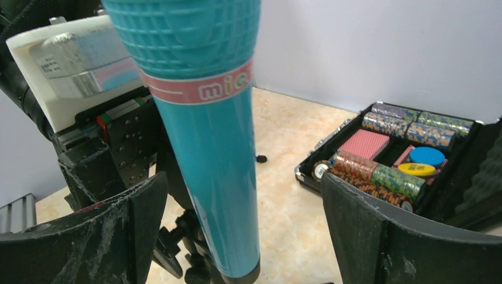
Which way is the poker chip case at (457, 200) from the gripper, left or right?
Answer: Right.
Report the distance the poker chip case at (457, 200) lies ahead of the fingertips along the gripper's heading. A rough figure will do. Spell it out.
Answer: Eight centimetres.
